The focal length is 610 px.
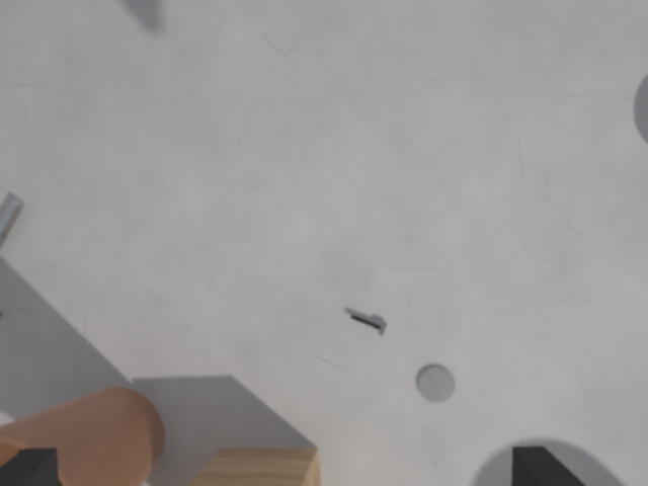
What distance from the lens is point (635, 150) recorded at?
0.30 metres

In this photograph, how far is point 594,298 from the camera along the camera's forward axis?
1.026 ft

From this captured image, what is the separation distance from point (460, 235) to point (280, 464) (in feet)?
0.51

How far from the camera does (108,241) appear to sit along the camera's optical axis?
355mm

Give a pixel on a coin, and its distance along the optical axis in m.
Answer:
[436, 384], 0.327 m

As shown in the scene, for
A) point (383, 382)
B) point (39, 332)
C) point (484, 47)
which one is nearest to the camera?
point (484, 47)

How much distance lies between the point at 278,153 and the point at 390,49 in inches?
3.17

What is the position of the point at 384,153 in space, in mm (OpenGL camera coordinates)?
(32, 48, -325)

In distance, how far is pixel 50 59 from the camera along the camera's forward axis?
353 millimetres

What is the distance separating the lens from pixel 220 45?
335 mm

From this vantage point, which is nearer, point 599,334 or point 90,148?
point 599,334

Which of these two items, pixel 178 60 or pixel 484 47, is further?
pixel 178 60

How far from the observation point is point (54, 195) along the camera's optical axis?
35.9 centimetres

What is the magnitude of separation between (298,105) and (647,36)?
0.18m

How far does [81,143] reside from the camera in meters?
0.35

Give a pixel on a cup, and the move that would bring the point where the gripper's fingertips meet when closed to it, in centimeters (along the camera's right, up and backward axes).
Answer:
[93,437], offset (-10.0, -3.9, -15.4)

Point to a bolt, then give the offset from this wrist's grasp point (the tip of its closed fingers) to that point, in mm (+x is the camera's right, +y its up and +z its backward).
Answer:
[371,324], offset (34, 9, -194)

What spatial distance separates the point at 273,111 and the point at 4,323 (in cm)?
20.8

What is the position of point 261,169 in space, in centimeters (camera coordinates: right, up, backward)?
(-3.4, 4.0, -33.7)

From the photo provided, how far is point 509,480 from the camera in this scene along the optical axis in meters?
0.33
